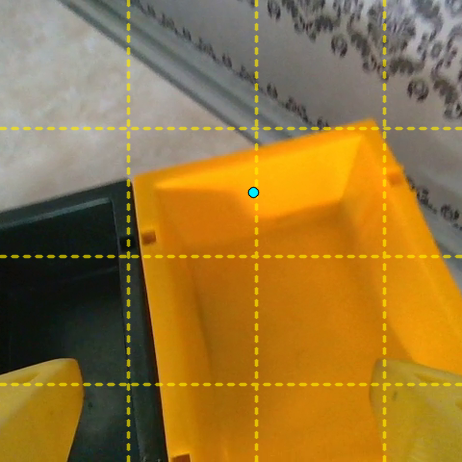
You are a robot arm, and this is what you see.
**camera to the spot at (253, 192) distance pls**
It's roughly 199 mm from the lens.

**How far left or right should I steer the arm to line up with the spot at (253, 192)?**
About 15 mm to the right, I think.

